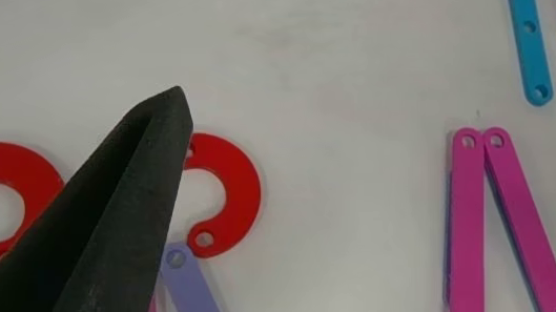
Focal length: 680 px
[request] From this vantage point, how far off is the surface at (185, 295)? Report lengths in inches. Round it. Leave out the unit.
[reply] 14
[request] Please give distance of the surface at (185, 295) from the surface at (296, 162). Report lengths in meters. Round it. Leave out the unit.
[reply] 0.10
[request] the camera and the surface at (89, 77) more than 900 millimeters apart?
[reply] No.
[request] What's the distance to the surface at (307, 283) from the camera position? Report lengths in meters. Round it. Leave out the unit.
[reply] 0.37
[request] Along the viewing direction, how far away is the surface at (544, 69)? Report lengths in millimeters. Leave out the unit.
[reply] 437
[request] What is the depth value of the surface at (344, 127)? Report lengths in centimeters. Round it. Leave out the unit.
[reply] 41
